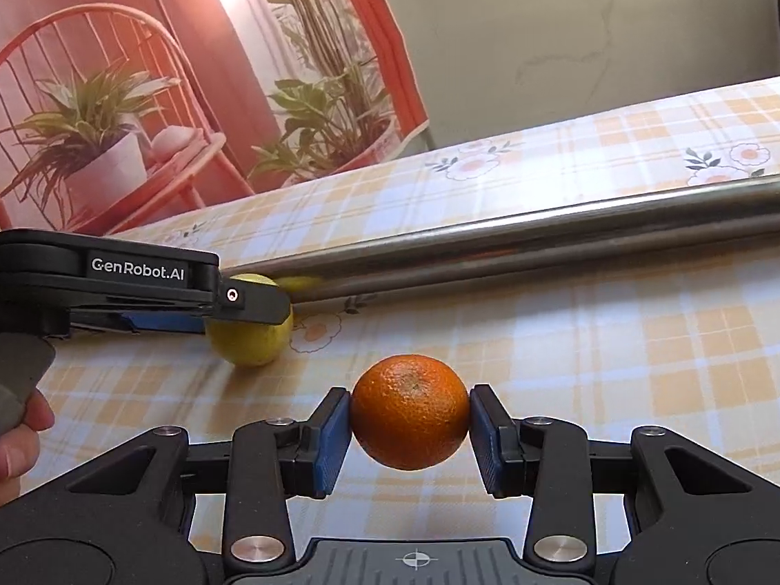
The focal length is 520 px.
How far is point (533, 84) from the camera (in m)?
1.24
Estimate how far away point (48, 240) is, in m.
0.13
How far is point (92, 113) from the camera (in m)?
0.67
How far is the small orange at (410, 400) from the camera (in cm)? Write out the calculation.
Actual size: about 3.0 cm
Endpoints: (410, 354), (410, 470)
Size in the image = 470 - 354 = 116 px
Depth = focal length * actual size / size in the image = 520 * 3.0 / 116 = 13.4 cm
